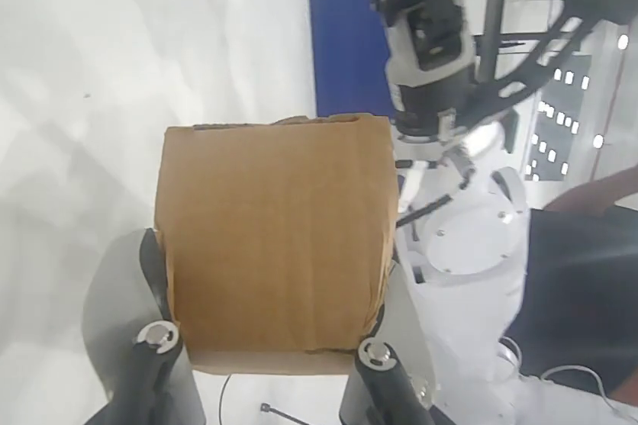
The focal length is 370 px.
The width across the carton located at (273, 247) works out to 7 cm.
